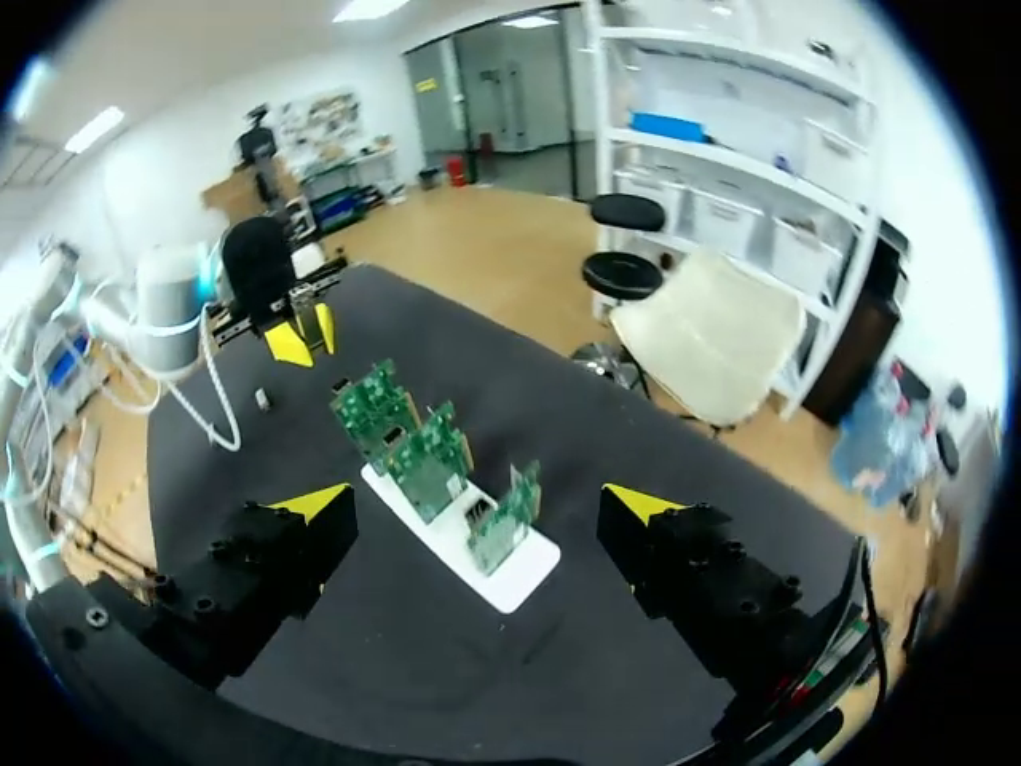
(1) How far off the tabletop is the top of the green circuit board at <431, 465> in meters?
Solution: It reaches 0.14 m.
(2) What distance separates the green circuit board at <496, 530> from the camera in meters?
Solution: I'd estimate 0.19 m.
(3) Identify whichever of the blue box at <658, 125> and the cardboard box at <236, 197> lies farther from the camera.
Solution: The cardboard box is farther.
